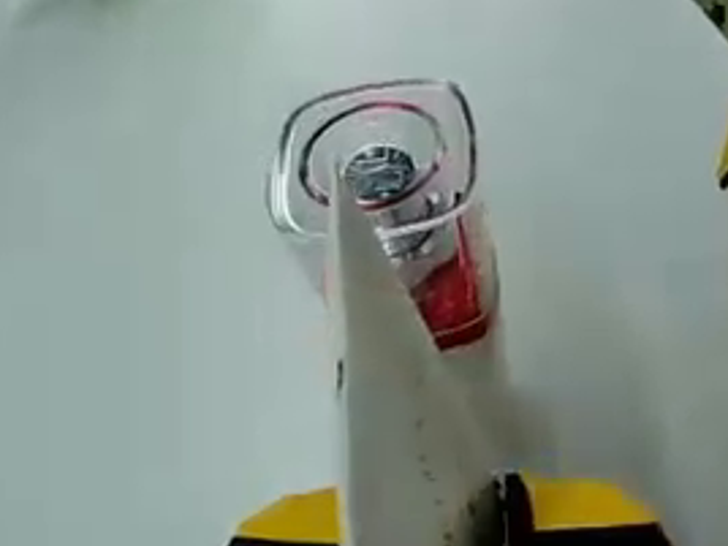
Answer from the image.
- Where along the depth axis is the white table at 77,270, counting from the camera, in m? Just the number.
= 0.352
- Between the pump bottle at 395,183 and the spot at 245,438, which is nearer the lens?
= pump bottle at 395,183
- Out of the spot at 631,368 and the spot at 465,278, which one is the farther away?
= spot at 631,368
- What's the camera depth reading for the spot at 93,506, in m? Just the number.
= 0.256
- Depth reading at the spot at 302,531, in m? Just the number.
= 0.092
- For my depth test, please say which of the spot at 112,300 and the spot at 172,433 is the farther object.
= spot at 112,300
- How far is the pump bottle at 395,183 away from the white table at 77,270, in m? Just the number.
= 0.318
